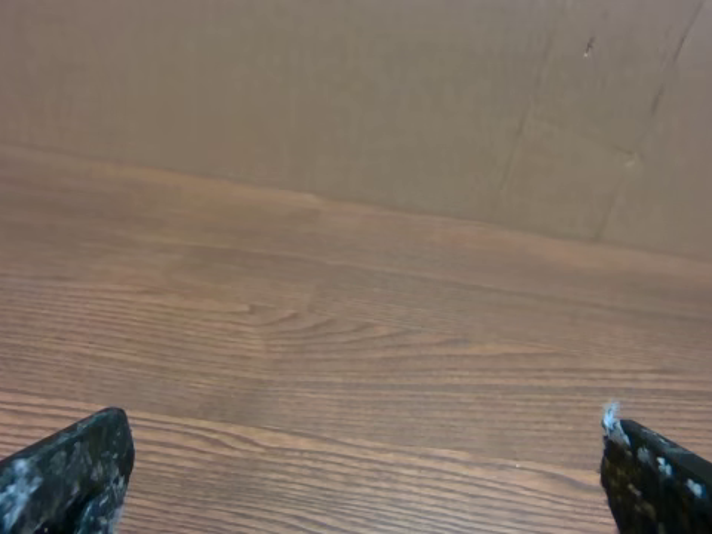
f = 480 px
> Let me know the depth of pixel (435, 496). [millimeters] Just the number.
271
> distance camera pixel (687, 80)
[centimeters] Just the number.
52.7
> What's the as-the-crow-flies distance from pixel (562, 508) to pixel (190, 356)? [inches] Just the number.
10.1
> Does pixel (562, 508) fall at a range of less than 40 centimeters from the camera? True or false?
true
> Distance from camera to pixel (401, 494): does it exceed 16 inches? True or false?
false
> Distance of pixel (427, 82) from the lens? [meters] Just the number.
0.548
